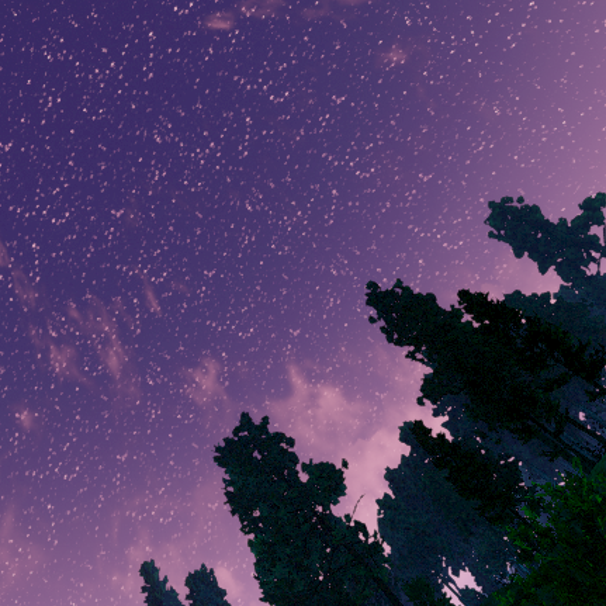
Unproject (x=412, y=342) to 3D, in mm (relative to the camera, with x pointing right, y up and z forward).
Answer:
(15060, -5952, 66130)

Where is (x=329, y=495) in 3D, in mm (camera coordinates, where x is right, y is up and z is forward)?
(4341, -34383, 78413)

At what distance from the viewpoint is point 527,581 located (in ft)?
50.3

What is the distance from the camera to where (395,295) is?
252 feet

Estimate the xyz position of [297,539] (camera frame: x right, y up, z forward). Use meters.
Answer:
(-1.27, -41.29, 75.69)

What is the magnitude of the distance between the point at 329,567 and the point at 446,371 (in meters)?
39.2

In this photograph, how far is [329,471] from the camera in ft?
242

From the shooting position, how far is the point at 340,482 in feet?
255

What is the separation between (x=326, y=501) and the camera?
239 ft

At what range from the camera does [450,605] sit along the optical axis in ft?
196

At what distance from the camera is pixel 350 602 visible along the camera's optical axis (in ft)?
219

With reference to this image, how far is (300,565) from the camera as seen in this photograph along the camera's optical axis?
76840mm

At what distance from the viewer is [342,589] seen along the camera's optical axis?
2866 inches
